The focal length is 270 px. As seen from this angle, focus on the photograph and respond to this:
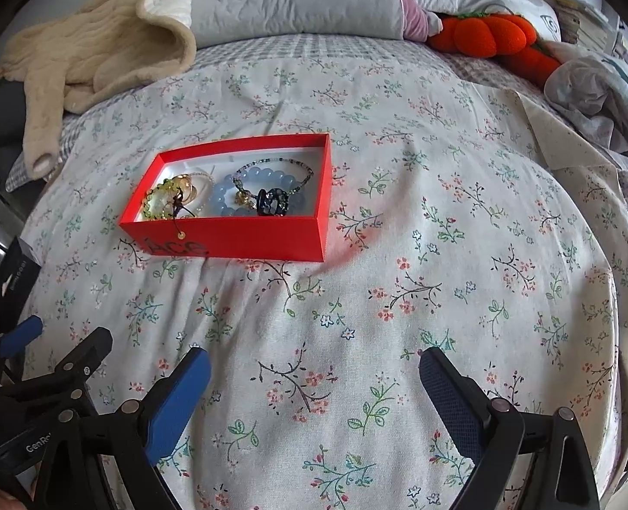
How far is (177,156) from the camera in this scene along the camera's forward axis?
0.238 meters

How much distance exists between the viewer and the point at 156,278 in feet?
0.728

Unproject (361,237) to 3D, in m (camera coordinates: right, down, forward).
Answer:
(0.039, -0.015, 0.221)

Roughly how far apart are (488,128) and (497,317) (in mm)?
337

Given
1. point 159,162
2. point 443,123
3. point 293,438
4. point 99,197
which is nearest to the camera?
point 293,438

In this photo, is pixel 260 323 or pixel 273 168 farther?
pixel 273 168

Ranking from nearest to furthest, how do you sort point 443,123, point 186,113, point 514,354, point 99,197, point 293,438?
point 293,438, point 514,354, point 99,197, point 443,123, point 186,113

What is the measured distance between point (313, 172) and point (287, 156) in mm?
35

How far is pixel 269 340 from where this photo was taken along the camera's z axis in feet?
0.594

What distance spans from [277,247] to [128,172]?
291 millimetres

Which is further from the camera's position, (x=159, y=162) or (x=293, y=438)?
(x=159, y=162)

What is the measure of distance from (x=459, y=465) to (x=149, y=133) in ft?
2.000

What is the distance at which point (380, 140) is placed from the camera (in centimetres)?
28.8

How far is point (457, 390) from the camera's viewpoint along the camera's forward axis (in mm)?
71

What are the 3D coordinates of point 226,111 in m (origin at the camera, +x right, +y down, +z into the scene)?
(-0.148, -0.246, 0.386)

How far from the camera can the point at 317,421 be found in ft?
0.478

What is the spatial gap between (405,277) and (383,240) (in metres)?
0.035

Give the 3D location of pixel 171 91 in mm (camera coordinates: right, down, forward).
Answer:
(-278, -327, 395)

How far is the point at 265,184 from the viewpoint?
0.208m

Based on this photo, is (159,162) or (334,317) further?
(159,162)

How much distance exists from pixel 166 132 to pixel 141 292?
30.3 cm

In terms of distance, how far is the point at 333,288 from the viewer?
7.81 inches

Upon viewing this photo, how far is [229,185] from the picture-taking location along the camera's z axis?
0.211 metres
